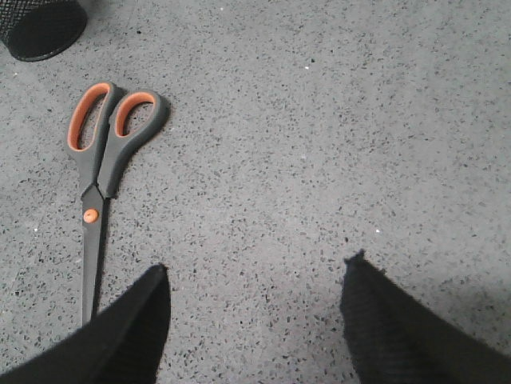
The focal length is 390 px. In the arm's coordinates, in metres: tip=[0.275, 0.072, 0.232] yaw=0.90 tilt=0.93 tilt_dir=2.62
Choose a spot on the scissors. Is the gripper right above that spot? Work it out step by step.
Scissors: pixel (100, 171)
Spot straight below the gripper: (305, 350)
Offset right in the picture ≈ -0.136 m
Offset up in the picture ≈ 0.127 m
Picture right, in the arm's axes = (cos(yaw), sin(yaw)) = (cos(0.90), sin(0.90)) = (0.622, 0.783)
Picture up, in the arm's axes = (-sin(yaw), cos(yaw)) = (-0.783, 0.622)
Move = offset right × picture right + offset up × picture up = -0.136 × (0.622, 0.783) + 0.127 × (-0.783, 0.622) = (-0.184, -0.027) m
Target = tip + move = (0.275, 0.072) + (-0.184, -0.027) = (0.091, 0.045) m
Distance to move = √((-0.184)² + (-0.027)²) = 0.186 m
Lined up (within 0.02 m)? 0.186 ≥ 0.02, so no
